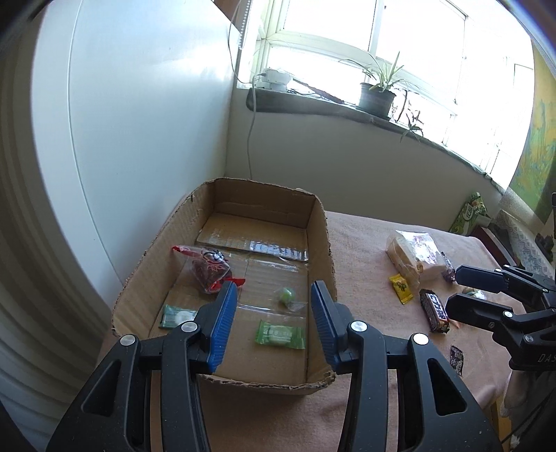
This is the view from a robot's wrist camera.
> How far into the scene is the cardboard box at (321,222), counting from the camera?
0.268m.
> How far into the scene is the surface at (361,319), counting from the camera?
0.223m.
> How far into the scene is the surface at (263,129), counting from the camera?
0.654m.
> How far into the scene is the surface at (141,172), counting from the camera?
0.217m.
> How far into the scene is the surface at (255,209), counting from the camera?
0.332m.
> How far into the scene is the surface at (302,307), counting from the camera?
0.220m.
